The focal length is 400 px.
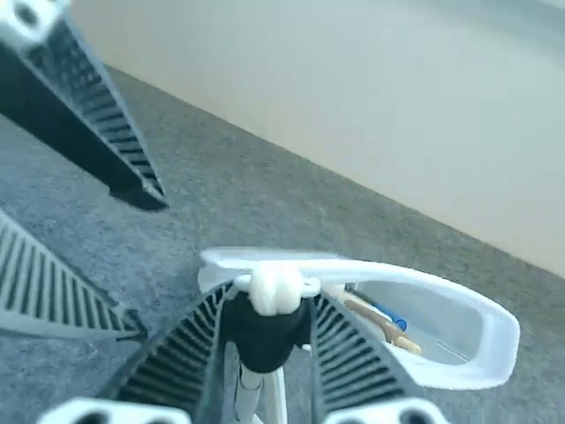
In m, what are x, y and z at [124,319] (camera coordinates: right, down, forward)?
(-0.051, 0.032, 0.120)

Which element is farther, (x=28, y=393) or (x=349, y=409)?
(x=28, y=393)

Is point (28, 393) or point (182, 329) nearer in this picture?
point (182, 329)

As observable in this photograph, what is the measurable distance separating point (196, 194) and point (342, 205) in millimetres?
172

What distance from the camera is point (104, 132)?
0.129m

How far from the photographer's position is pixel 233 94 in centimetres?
54.3

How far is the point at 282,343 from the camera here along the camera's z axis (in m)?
0.108

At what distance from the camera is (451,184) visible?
18.82 inches

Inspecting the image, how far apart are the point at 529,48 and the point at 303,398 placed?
377 mm

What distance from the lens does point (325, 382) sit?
0.271 ft

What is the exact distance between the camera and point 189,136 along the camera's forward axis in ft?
1.672

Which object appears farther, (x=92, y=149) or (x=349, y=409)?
(x=92, y=149)

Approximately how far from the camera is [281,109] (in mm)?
523

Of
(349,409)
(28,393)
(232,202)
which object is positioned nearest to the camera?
(349,409)

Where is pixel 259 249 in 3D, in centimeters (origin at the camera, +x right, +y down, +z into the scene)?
(-3.3, 3.5, 38.0)

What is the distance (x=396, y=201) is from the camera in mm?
513

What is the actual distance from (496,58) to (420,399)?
41.6 centimetres

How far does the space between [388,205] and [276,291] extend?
421 millimetres

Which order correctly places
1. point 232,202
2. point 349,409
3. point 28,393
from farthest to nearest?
point 232,202, point 28,393, point 349,409

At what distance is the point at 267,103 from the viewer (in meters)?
0.527

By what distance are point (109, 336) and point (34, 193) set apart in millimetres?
312

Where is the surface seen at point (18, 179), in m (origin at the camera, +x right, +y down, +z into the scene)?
(-0.255, -0.030, 0.370)

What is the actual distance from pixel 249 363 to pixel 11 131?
0.443 meters
